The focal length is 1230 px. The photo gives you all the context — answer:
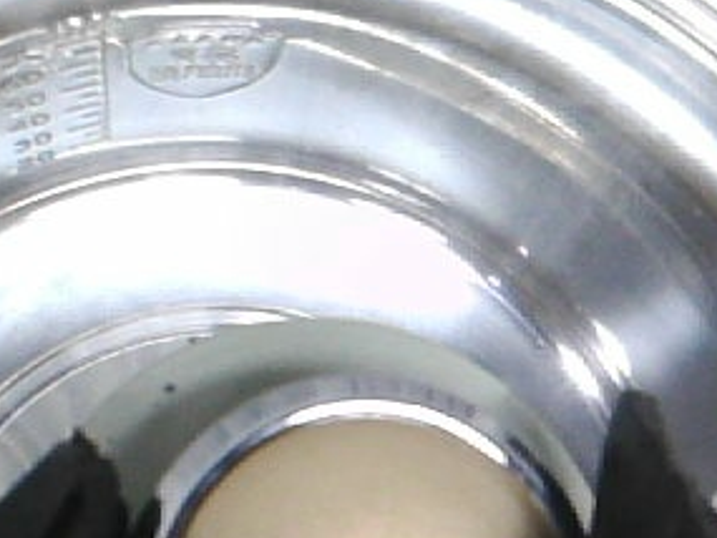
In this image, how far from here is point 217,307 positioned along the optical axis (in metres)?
0.26

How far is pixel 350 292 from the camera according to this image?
255 mm

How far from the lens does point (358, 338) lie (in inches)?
5.51

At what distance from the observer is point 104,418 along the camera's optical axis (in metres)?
0.13

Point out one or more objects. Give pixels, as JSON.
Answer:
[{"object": "glass lid", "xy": [330, 204]}]

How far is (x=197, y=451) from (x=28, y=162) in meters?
0.13

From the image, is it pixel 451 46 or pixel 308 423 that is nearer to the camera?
pixel 308 423

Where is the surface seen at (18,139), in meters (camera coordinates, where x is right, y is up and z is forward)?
(-0.060, 0.023, 0.221)

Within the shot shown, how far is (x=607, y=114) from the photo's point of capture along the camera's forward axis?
20.8 cm

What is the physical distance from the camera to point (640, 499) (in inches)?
4.30

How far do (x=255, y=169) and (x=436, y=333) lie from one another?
1.95 inches

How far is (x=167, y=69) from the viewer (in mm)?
220

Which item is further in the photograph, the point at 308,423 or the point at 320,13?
the point at 320,13

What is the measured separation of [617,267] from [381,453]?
0.415 ft

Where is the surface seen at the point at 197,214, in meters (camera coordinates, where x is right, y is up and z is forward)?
(-0.033, 0.011, 0.251)

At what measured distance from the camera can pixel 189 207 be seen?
25.0cm

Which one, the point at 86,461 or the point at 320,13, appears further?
the point at 320,13

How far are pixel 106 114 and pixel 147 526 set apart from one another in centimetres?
13.3
